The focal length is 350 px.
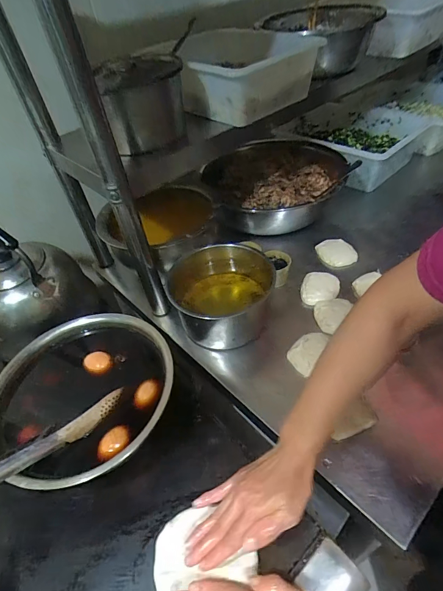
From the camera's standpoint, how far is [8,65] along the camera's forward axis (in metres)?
0.59

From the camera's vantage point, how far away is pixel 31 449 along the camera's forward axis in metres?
0.43

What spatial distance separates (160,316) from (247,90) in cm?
44.2

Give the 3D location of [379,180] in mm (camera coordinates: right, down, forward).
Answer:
(441, -322, 967)

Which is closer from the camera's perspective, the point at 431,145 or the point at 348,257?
the point at 348,257

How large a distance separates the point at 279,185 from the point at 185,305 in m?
0.36

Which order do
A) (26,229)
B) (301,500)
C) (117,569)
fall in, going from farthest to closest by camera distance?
(26,229) → (117,569) → (301,500)

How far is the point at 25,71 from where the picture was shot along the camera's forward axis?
600mm

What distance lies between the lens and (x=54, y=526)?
461mm

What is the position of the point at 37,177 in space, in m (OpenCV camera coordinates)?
(-0.469, -0.299, 0.880)

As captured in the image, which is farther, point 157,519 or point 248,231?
point 248,231

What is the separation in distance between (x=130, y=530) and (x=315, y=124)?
1.20 m

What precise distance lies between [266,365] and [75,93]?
20.46 inches

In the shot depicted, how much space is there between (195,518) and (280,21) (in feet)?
3.21

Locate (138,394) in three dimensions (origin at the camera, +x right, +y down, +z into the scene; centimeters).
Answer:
(-12.2, 14.5, 50.5)

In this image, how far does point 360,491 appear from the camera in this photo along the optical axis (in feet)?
1.50

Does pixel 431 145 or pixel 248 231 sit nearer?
pixel 248 231

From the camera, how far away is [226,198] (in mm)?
826

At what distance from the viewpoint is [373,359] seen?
1.301 feet

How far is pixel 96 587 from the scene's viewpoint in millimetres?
412

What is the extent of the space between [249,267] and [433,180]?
2.563ft

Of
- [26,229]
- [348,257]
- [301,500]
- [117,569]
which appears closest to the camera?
[301,500]

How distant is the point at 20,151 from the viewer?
0.80 m
